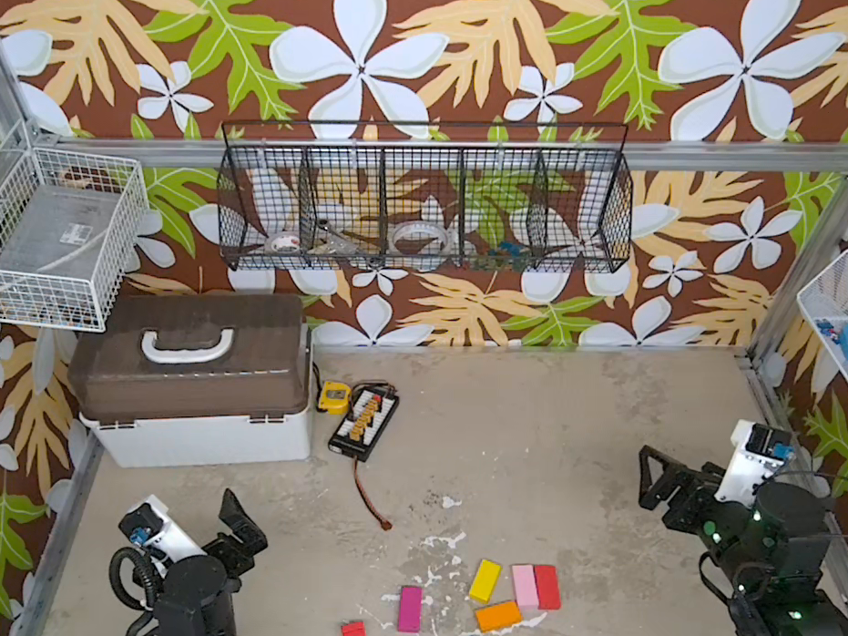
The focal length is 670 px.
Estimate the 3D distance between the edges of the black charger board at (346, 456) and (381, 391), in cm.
13.1
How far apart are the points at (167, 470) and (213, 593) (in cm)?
49.7
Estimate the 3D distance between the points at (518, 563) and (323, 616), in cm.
28.4
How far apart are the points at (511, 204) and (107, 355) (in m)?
0.677
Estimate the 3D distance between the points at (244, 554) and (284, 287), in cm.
55.3
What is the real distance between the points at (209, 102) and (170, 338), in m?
0.325
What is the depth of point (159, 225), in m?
1.062
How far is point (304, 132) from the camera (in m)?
0.938
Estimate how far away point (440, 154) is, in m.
0.933
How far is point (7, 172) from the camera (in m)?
0.869
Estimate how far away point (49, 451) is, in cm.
103.2
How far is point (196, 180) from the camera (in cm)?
100.1
